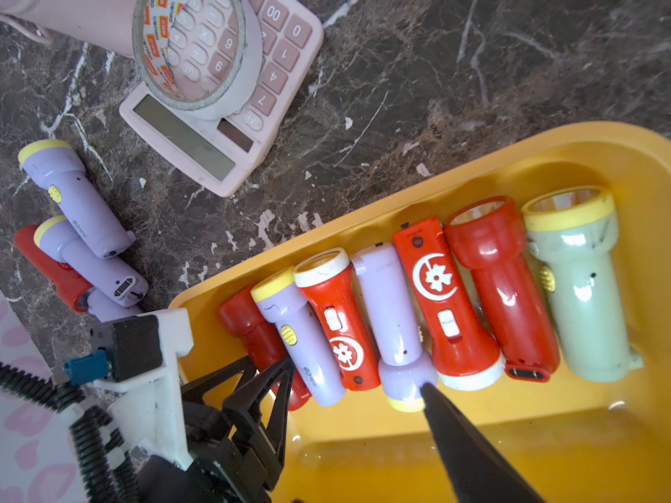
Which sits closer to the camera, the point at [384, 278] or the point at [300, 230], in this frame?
Comparing the point at [384, 278] and the point at [300, 230], the smaller distance from the camera belongs to the point at [384, 278].
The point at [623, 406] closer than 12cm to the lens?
Nope
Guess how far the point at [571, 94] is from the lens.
The distance between the camera and the point at [571, 94] comes out to 19.8cm.
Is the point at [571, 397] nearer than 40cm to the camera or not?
Yep
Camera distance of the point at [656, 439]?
The point at [656, 439] lies at roughly 20.1cm from the camera.
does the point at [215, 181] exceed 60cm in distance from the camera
Nope
